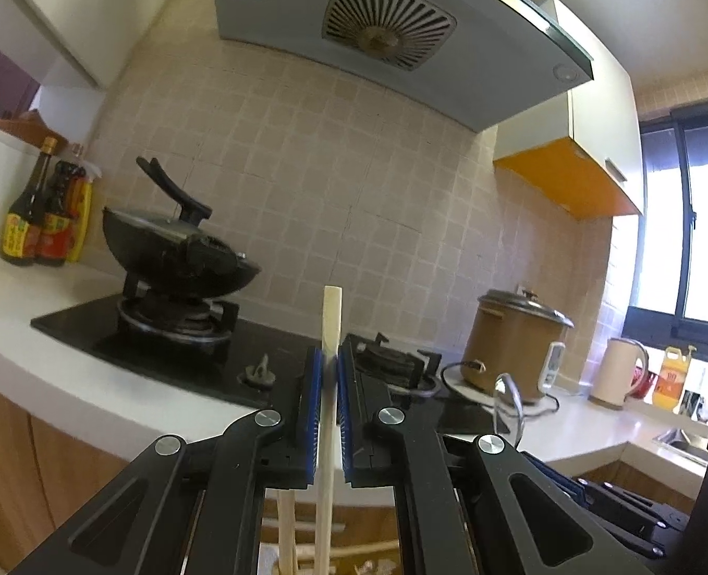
The camera is separated from the point at (378,470) by 7.0 cm.
The 3D distance between the point at (404,124) and the point at (340,77) comes to 23.9 cm.
The point at (394,243) sits 89.1 cm from the camera.
Depth-wise, of the point at (75,235) and the point at (340,77), the nearer is the point at (75,235).
The direct distance between the point at (378,470) and the point at (394,243) works out to 84.5 cm.
Seen from the camera, the point at (161,356) lies at a depth of 35.0 cm.
In this image, the depth of the point at (291,421) is roughly 8.3 cm.
